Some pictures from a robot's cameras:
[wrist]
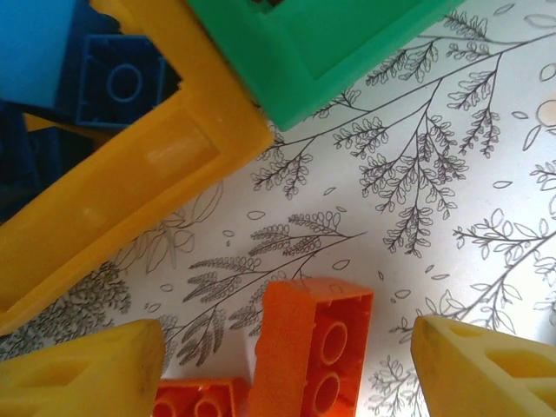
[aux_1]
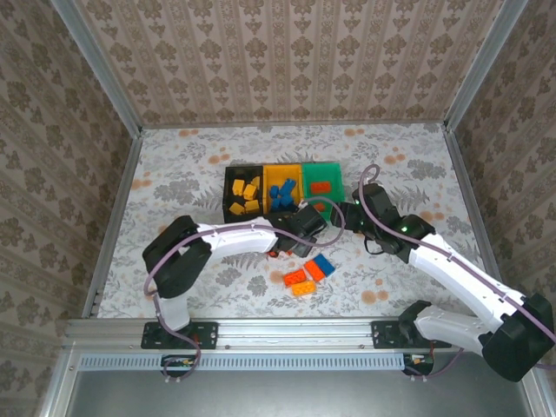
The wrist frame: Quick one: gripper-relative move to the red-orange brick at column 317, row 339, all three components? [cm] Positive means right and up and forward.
(0.9, -0.6, 0.3)

